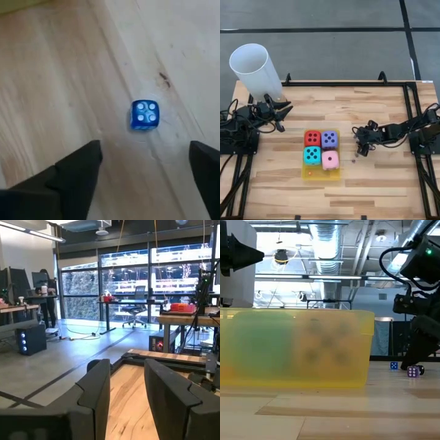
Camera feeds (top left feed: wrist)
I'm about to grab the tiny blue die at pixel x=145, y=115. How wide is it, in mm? 15 mm
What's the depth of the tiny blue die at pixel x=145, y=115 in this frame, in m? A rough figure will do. 0.10 m
